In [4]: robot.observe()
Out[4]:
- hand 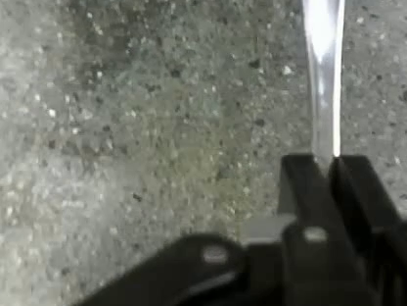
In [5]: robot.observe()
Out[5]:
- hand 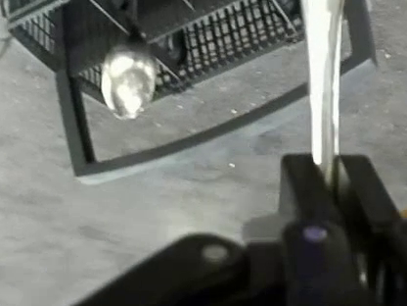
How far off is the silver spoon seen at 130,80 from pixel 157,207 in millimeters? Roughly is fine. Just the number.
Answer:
597
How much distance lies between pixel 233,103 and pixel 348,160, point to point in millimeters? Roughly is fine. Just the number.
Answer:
686
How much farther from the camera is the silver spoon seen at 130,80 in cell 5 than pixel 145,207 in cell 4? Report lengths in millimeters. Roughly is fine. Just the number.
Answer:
217
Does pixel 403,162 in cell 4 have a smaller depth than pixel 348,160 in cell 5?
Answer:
no
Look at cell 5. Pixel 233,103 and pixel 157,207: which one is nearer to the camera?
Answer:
pixel 233,103
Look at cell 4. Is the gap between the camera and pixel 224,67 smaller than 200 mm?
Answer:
no
